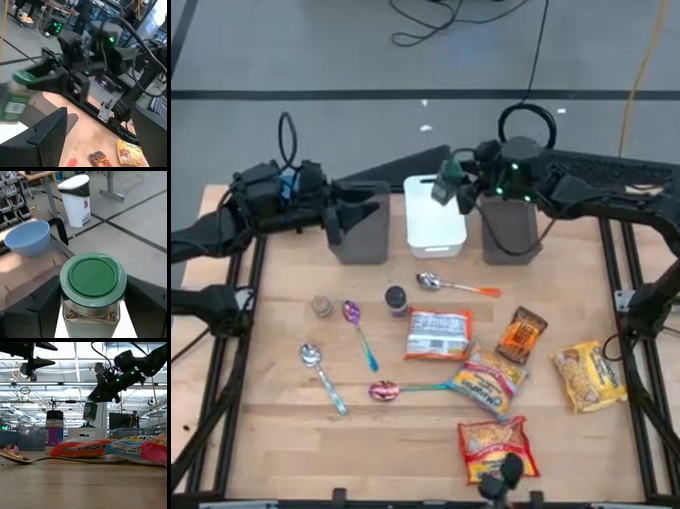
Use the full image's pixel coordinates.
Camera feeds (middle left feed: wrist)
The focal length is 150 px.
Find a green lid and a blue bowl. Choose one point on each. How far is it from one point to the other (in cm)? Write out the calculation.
Green lid: at (93, 275), depth ≈ 9.6 cm
Blue bowl: at (27, 238), depth ≈ 52.8 cm
Gap across the image ≈ 19.8 cm
Depth gap = 52.8 - 9.6 = 43.2 cm
Distance = sqrt(gap across the image^2 + depth gap^2) = sqrt(19.8^2 + 43.2^2) = 47.5 cm
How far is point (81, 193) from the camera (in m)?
1.905
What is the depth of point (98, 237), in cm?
194.7
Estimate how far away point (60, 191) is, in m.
1.935
